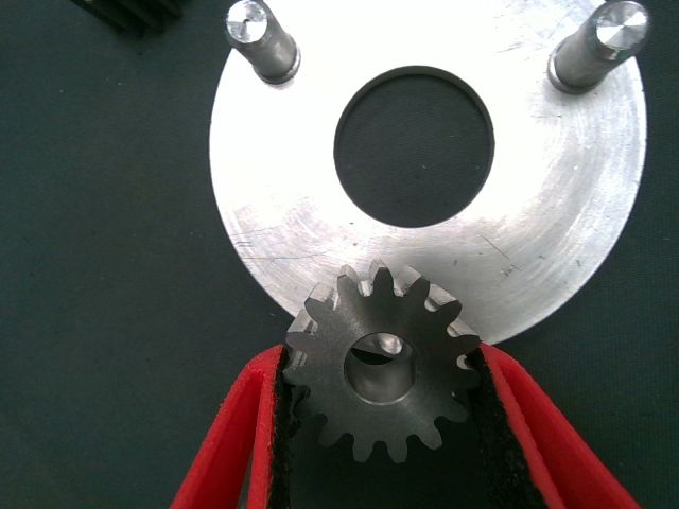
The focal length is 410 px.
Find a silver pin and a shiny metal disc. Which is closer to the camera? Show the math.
Silver pin: pixel (613, 34), depth: about 9.8 cm
Shiny metal disc: pixel (545, 220), depth: about 12.8 cm
Depths: 9.8 < 12.8
Answer: silver pin
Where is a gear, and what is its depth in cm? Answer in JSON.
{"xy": [380, 345], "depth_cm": 10.4}
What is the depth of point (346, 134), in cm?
14.0
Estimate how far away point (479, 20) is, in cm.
12.5
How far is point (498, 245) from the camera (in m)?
0.131
